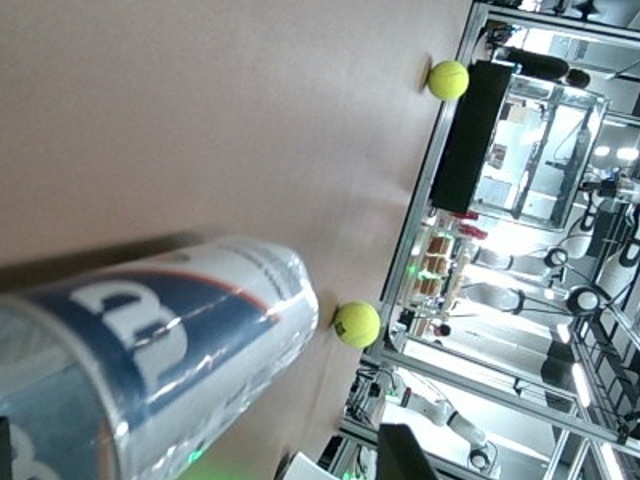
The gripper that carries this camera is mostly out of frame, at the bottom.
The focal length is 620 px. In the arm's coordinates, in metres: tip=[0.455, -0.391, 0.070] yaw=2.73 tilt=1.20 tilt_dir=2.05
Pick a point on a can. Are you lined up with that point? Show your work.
Can: pixel (101, 392)
Where the gripper would land if lowered vertically: (94, 410)
Gap right in the picture ≈ -0.004 m
Gap up in the picture ≈ 0.021 m
Picture right, in the arm's axes = (cos(yaw), sin(yaw)) = (cos(2.73), sin(2.73)) = (-0.916, 0.400)
Picture up, in the arm's axes = (-sin(yaw), cos(yaw)) = (-0.400, -0.916)
Move = gap right * picture right + gap up * picture up = -0.004 * (-0.916, 0.400) + 0.021 * (-0.400, -0.916) = (-0.005, -0.021) m
New position = tip + move = (0.455, -0.391) + (-0.005, -0.021) = (0.450, -0.412) m
Length of the move = sqrt((-0.005)^2 + (-0.021)^2) = 0.022 m
Lined up (within 0.02 m)? 0.022 >= 0.02, so no
